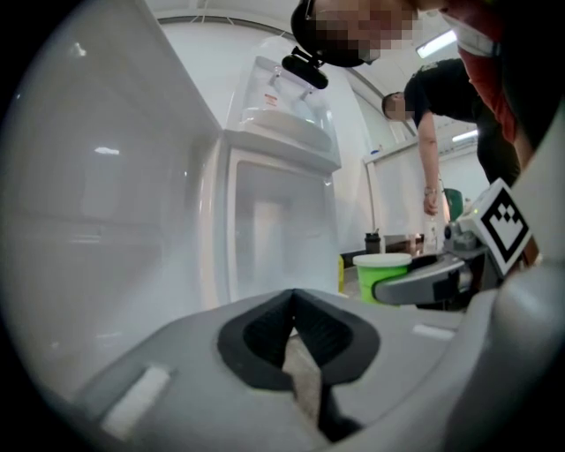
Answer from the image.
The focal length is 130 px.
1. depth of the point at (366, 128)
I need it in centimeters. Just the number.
103.2
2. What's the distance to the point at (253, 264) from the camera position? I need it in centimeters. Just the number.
38.7
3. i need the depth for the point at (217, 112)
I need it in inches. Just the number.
6.4
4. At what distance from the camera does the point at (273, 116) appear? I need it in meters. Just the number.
0.212
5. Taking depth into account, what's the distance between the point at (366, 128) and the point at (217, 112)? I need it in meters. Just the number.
1.456
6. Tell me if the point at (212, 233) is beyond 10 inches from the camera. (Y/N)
N
